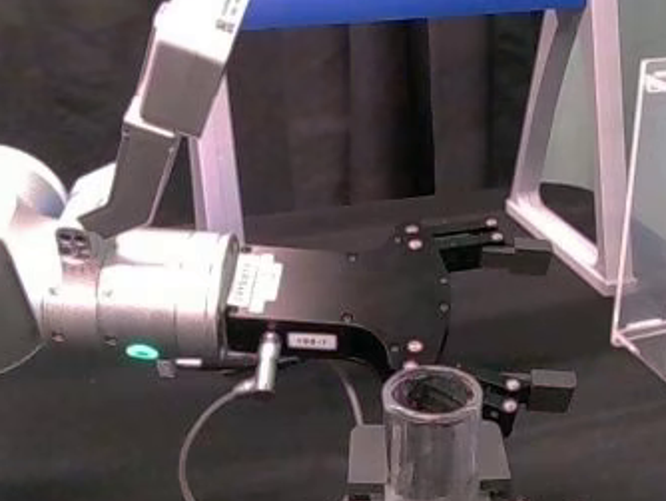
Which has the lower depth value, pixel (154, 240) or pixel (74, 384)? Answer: pixel (154, 240)
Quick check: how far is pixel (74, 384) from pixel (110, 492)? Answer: approx. 10.9 cm
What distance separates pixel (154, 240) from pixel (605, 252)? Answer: approx. 36.1 cm
